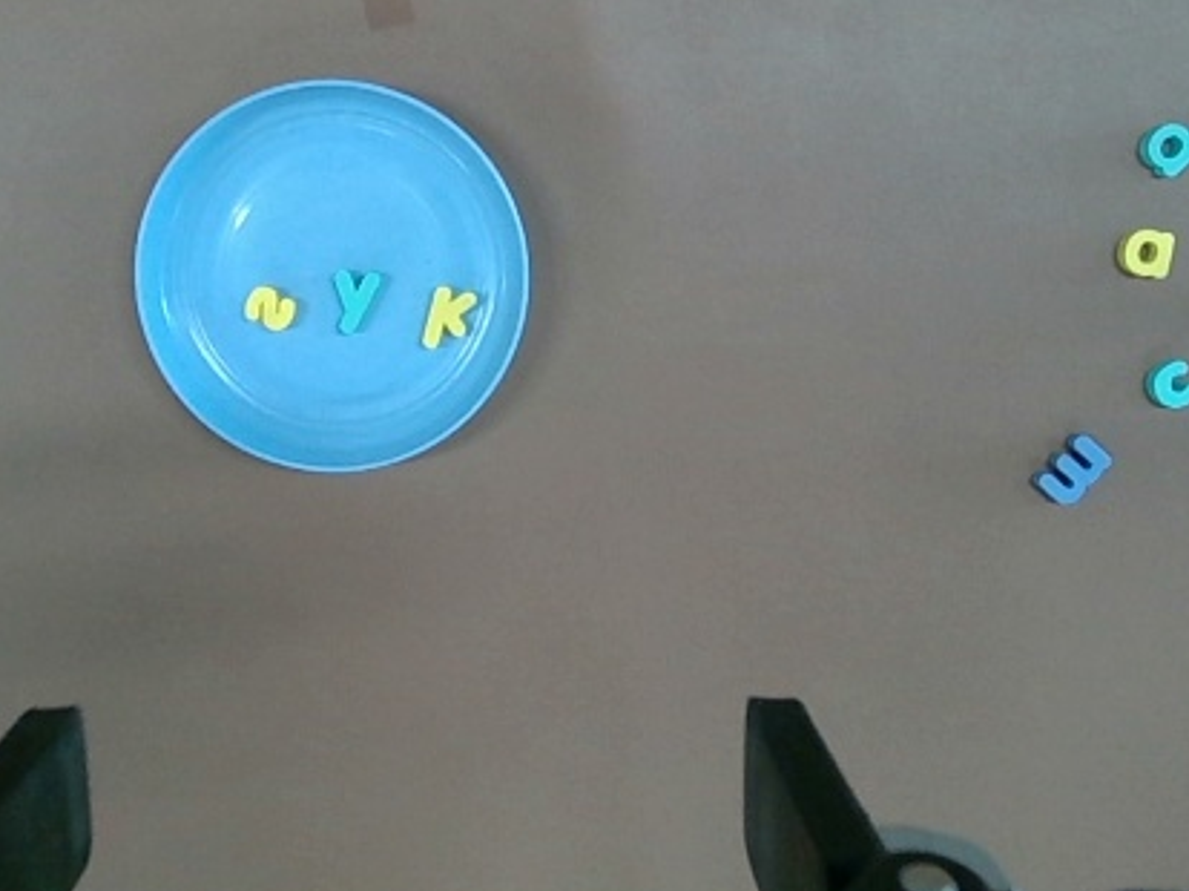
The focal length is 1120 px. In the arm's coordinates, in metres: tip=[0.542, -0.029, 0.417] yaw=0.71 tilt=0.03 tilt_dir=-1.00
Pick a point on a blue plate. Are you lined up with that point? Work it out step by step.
Blue plate: at (328, 406)
Going straight down, the gripper lands at: (475, 330)
Gap right in the image ≈ -0.077 m
Gap up in the image ≈ -0.039 m
Image right, in the arm's axes = (cos(yaw), sin(yaw)) = (cos(0.71), sin(0.71)) = (0.758, 0.652)
Image up, in the arm's axes = (-sin(yaw), cos(yaw)) = (-0.652, 0.758)
Move = gap right · image right + gap up · image up = -0.077 · (0.758, 0.652) + (-0.039) · (-0.652, 0.758) = (-0.033, -0.080) m
Target = tip + move = (0.542, -0.029) + (-0.033, -0.080) = (0.509, -0.109) m
Distance to move = √((-0.033)² + (-0.080)²) = 0.087 m
Lined up (within 0.02 m)? 0.087 ≥ 0.02, so no
